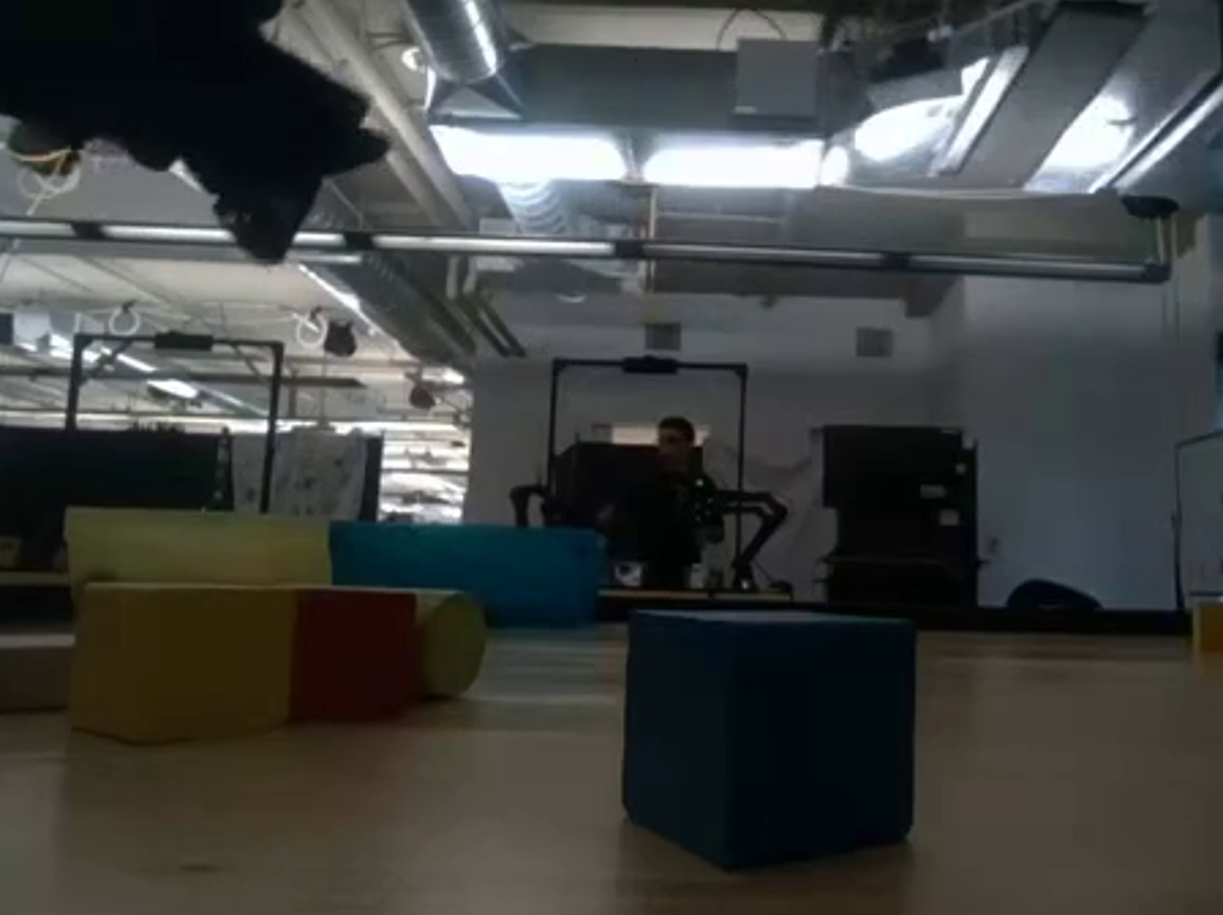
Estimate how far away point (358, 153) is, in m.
0.365
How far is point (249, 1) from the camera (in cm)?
39.8
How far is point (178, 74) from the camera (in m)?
0.330
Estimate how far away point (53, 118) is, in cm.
36.3
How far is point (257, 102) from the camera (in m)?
0.336
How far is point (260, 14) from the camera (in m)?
0.405
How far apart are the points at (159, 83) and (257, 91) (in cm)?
3.2
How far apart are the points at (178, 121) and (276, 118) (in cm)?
3.6
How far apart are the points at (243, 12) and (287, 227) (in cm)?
9.5
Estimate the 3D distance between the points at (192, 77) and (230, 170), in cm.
4.5
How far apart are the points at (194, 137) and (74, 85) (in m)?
0.047
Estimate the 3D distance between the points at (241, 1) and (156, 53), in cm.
9.2
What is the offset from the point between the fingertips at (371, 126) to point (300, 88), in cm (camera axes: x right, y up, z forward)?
-2.1, 0.8, -1.7
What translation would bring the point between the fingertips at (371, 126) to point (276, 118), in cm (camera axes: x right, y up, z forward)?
-3.0, -0.4, -1.6
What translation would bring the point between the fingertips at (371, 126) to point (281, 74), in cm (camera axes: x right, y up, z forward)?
-2.8, 1.3, -1.7
